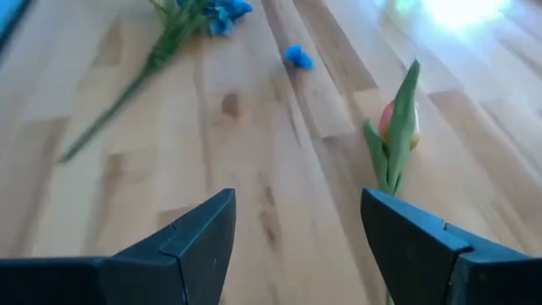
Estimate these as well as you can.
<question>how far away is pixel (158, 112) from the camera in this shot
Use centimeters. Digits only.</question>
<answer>27.4</answer>
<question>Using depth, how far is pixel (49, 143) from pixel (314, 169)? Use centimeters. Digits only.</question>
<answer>23.9</answer>
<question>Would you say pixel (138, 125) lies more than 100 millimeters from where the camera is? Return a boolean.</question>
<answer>true</answer>
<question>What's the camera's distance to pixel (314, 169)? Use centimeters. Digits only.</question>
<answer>23.1</answer>
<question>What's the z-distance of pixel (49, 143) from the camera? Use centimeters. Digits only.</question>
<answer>25.5</answer>
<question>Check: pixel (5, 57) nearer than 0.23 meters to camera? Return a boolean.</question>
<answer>false</answer>
